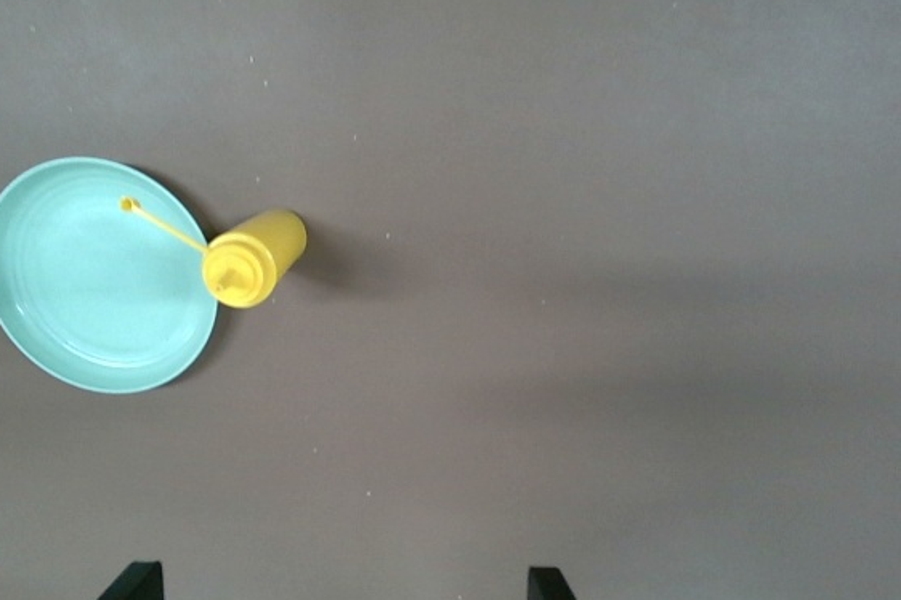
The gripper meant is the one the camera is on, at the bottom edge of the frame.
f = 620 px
TCP delta to the yellow squeeze bottle @ (247,259) - left by 75 mm; up by 92 mm; forward by 225 mm
